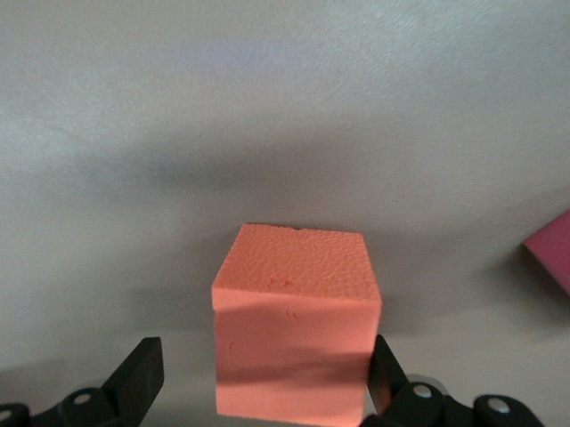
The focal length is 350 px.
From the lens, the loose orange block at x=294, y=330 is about 12.2 centimeters away.
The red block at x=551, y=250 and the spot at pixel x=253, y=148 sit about 14.0 centimeters from each other.
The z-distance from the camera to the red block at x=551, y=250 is 15.0 centimeters.
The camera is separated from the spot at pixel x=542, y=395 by 19.3 centimeters.
